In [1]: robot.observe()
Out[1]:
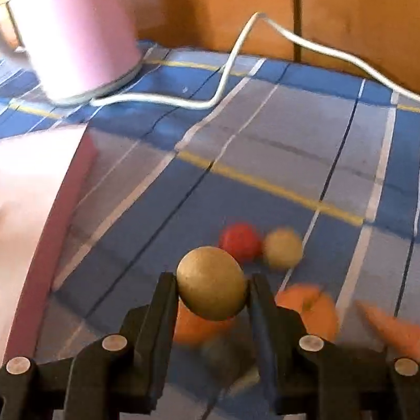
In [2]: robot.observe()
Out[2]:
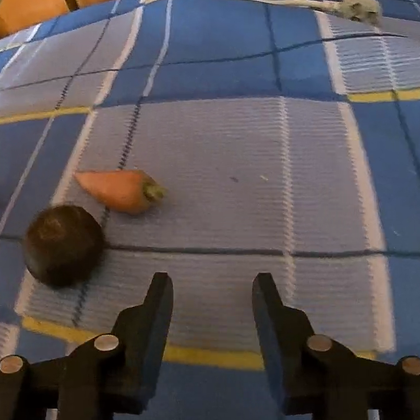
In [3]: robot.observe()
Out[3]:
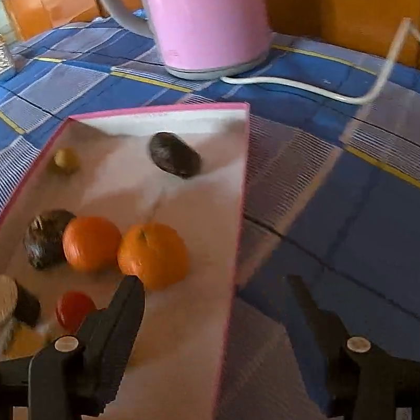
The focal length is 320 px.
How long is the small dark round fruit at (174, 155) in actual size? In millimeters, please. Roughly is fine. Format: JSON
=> {"value_mm": 48}
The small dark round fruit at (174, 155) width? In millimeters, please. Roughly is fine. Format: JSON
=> {"value_mm": 29}
